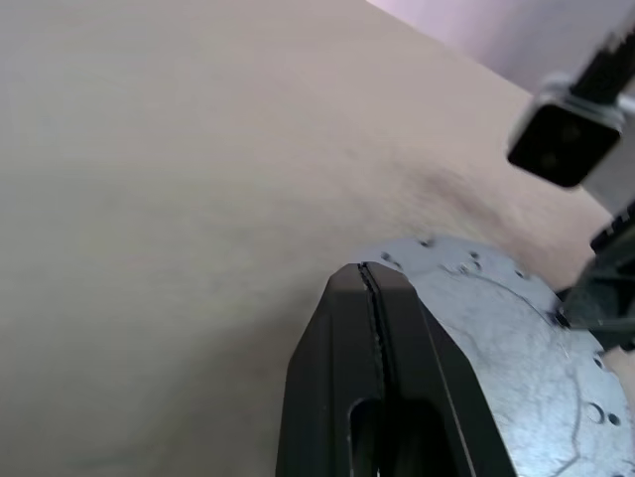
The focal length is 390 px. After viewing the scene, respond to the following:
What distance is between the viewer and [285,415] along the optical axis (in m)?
0.061

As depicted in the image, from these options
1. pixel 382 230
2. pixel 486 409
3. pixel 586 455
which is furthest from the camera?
pixel 382 230

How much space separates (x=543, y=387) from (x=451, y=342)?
5.4 cm

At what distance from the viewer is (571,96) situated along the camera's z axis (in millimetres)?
175

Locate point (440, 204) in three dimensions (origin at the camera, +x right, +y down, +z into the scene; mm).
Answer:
(78, -25, 255)

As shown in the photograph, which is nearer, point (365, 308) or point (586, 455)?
point (365, 308)

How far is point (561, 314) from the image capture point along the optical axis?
0.404 feet

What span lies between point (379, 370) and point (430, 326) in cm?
1.4

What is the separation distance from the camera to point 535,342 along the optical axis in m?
0.111

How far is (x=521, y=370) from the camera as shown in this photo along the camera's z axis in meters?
0.103

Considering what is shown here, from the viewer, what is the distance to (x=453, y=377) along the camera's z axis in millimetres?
61

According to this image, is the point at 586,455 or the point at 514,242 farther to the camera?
the point at 514,242

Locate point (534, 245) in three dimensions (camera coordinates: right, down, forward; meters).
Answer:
(0.139, 0.002, 0.252)

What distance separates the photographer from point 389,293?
0.073m

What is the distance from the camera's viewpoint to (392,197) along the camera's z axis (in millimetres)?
244

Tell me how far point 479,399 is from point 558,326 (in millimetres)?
78
